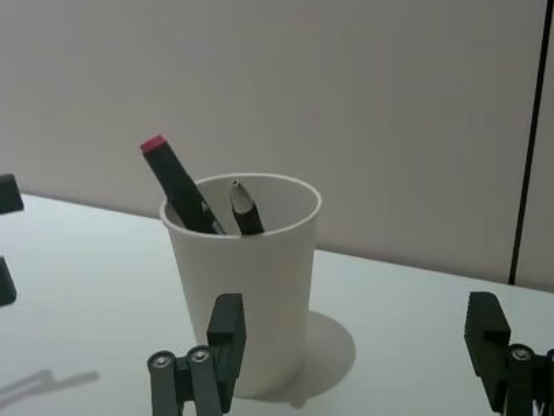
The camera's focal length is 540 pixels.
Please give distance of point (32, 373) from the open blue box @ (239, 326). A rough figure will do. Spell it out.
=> not in frame
what is distance of the white paper pen holder to the camera
A rough figure will do. Spell it out.
=> twenty-eight centimetres
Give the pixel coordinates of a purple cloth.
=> purple cloth not visible
Locate a red cap with one point.
=> (154, 145)
